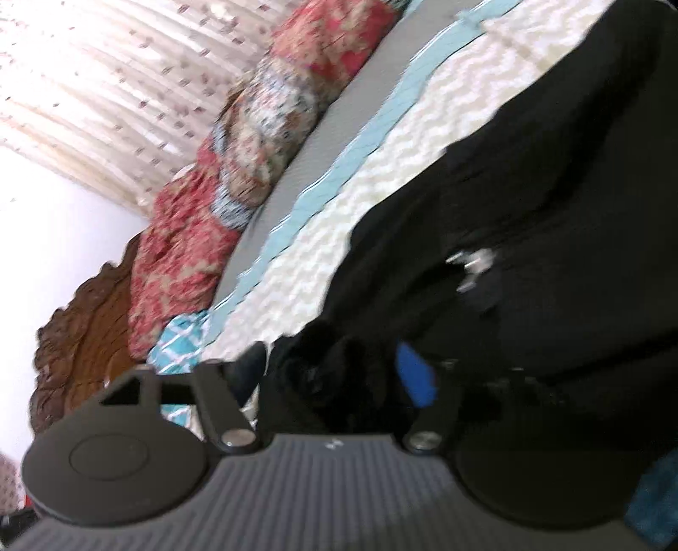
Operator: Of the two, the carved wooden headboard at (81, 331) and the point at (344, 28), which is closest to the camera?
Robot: the point at (344, 28)
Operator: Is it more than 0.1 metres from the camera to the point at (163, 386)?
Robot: no
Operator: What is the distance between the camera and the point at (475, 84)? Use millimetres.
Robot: about 243 millimetres
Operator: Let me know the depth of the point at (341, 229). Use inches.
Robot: about 15.6 inches
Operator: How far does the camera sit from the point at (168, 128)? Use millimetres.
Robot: about 1209 millimetres
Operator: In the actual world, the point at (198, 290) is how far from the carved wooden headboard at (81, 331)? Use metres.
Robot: about 0.565 metres
